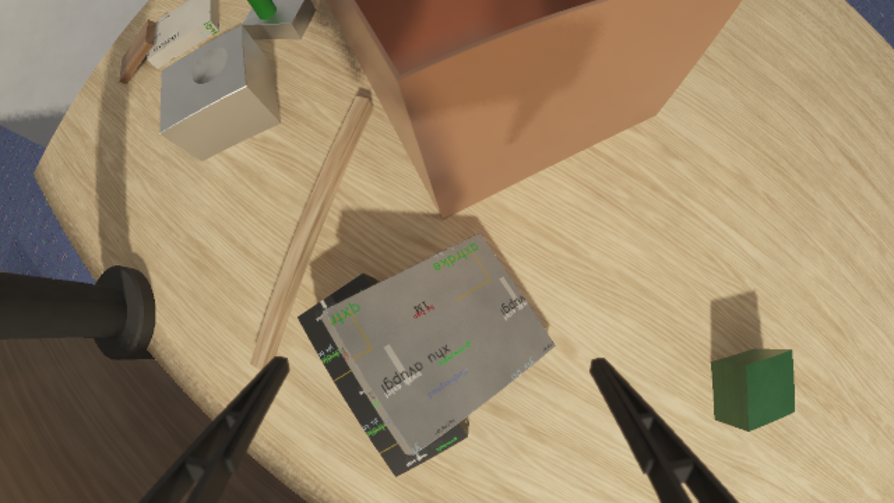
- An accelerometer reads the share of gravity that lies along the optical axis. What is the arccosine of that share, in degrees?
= 11
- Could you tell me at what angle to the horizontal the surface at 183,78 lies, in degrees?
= 0
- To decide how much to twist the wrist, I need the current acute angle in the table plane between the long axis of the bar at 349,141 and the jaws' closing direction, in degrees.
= 71
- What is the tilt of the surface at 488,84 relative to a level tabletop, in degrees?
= 90
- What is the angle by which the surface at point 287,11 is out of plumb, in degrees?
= 90
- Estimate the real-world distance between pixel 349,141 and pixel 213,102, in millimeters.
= 116
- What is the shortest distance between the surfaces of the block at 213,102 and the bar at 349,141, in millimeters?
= 68
